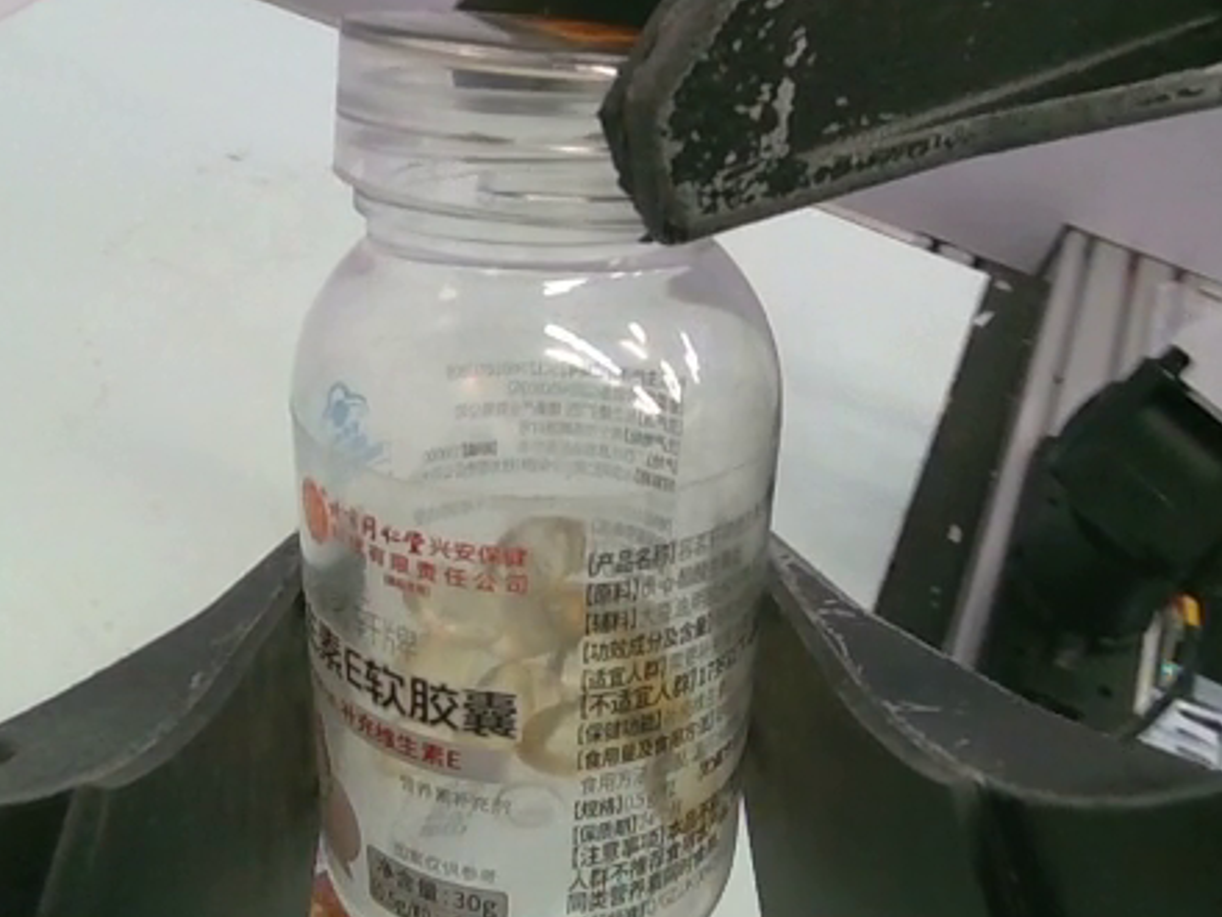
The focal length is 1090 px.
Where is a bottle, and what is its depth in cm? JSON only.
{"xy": [534, 390], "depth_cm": 10.0}
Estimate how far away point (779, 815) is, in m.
0.111
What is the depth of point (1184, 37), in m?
0.098
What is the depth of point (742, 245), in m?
0.712
